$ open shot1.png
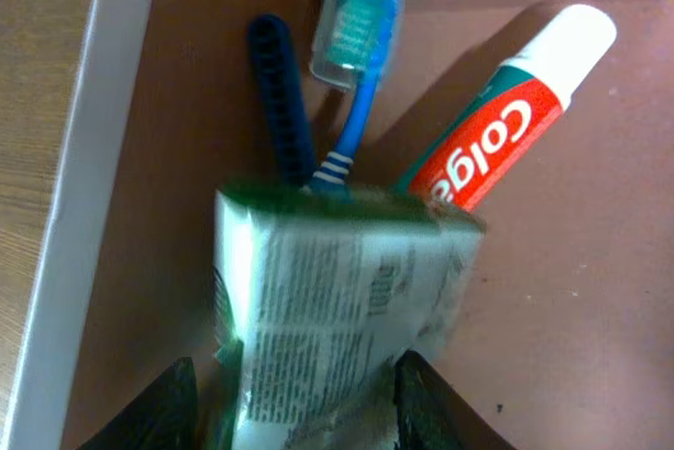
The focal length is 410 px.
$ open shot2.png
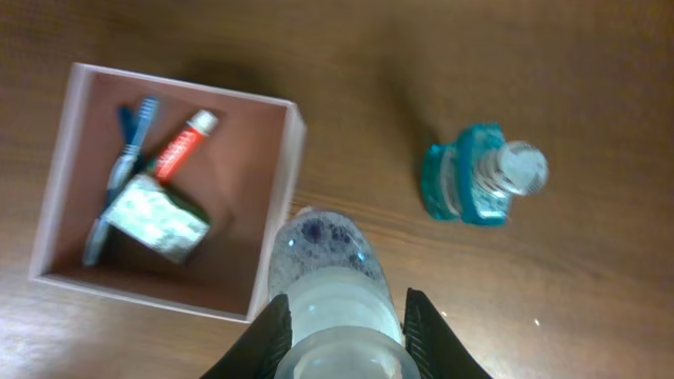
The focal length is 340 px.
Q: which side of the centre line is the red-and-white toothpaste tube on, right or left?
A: left
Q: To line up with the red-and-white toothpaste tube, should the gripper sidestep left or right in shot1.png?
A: right
